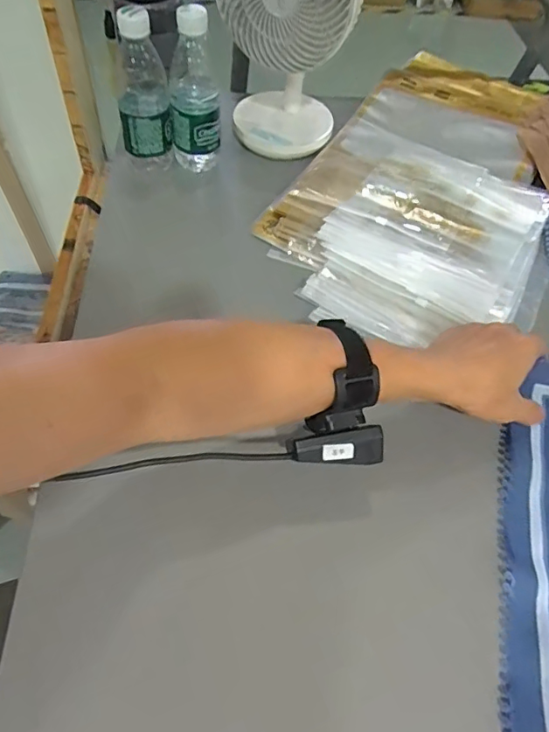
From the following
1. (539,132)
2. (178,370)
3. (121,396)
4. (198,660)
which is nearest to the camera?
(121,396)

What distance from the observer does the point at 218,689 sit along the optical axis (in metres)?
0.381

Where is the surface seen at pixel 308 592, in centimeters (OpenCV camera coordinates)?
(2.6, 17.6, 40.5)

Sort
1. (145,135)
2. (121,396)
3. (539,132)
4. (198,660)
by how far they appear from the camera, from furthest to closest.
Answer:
(539,132) > (145,135) > (198,660) > (121,396)

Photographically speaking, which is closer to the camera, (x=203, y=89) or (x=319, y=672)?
(x=319, y=672)

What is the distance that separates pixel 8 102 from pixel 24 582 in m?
0.756

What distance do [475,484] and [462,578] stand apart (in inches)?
3.10

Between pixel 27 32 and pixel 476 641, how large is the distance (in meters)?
0.770

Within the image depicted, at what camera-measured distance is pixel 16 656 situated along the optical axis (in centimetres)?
34.8

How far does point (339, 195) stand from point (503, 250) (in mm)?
196

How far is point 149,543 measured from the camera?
39.1cm

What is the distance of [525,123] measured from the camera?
699 mm

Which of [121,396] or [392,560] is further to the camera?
[392,560]

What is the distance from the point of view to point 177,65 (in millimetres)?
569

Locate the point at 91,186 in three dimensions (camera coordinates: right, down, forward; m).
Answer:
(-0.227, -0.222, 0.625)

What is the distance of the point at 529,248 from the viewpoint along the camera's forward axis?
590 millimetres

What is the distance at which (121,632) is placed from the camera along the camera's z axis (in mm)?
375

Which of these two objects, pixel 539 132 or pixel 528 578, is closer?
pixel 528 578

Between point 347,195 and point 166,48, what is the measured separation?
0.265 meters

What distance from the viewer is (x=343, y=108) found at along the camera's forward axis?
2.362 feet

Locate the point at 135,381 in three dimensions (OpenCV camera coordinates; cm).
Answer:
(-8.0, 0.9, 29.3)

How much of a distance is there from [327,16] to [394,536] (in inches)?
20.10

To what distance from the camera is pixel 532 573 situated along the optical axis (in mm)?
403
